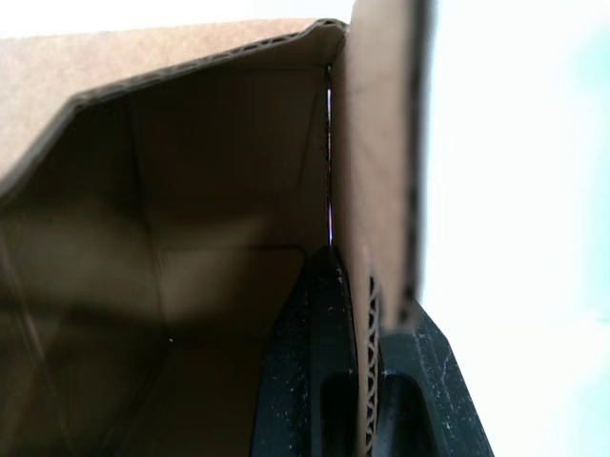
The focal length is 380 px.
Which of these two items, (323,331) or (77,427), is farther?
(77,427)

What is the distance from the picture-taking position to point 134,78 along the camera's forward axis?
0.05 meters

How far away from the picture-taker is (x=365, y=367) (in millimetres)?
62

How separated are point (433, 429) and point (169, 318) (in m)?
0.10

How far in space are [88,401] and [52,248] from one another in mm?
40

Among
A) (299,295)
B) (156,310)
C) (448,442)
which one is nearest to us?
(448,442)

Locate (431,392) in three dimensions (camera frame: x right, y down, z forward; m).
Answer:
(0.020, 0.025, 0.056)

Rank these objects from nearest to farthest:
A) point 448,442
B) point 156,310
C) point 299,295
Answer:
point 448,442, point 299,295, point 156,310

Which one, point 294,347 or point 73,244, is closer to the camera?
point 294,347

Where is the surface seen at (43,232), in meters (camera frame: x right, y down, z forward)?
(-0.056, 0.001, 0.079)

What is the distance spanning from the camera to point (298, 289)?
7.6 cm

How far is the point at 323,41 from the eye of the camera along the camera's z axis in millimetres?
66

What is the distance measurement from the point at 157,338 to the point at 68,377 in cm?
3.7

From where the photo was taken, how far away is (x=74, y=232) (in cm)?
8.8

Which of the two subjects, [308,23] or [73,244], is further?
[73,244]

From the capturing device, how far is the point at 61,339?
8.6 cm

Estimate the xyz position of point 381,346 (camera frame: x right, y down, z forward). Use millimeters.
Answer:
(13, 20, 62)

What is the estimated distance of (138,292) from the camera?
115 mm

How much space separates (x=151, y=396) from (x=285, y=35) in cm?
10.7

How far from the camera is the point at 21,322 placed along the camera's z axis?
0.08 meters

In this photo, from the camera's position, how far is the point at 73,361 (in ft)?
0.29

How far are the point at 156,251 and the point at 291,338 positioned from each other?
0.07 meters
